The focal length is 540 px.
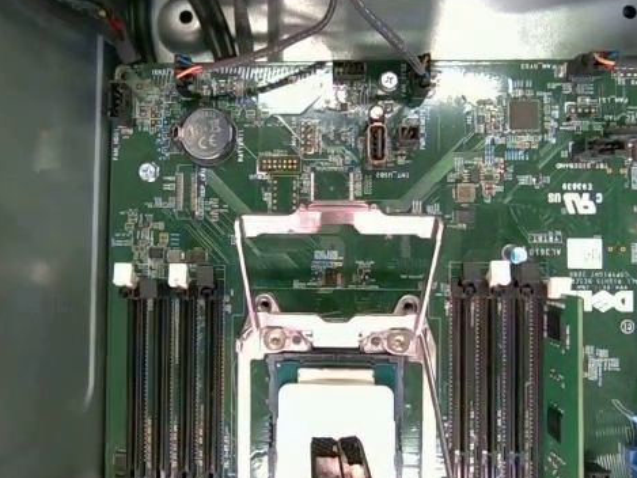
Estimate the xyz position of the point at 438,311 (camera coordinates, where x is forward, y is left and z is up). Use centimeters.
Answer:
(20.8, -4.5, -2.8)

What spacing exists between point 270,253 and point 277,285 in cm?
1.3

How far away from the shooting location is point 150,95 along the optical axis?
0.696 feet

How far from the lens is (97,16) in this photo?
173 millimetres

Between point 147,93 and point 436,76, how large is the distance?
11.5cm

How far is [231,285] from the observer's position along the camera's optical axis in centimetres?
20.9

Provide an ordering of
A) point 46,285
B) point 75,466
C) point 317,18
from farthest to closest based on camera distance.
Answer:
point 317,18 > point 75,466 > point 46,285

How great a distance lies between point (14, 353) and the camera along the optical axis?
15.3 cm

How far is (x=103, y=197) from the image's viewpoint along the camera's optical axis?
0.21 meters

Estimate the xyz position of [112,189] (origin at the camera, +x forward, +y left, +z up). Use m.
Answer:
(0.211, 0.082, 0.020)

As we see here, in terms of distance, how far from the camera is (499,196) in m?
0.21

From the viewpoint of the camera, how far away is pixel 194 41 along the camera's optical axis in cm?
22.8

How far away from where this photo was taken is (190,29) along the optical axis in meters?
0.23

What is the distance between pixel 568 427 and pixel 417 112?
124 millimetres

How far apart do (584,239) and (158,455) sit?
0.602 ft

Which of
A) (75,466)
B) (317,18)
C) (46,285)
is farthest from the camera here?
(317,18)

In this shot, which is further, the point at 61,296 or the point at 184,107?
the point at 184,107

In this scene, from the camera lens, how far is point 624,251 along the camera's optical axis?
0.21 meters

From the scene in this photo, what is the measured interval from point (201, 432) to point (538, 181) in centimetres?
16.2

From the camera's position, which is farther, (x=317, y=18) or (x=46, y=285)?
(x=317, y=18)

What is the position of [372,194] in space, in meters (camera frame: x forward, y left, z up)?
(0.210, -0.021, 0.017)

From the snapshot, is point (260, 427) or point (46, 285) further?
point (260, 427)

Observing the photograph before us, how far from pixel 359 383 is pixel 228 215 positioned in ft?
0.27
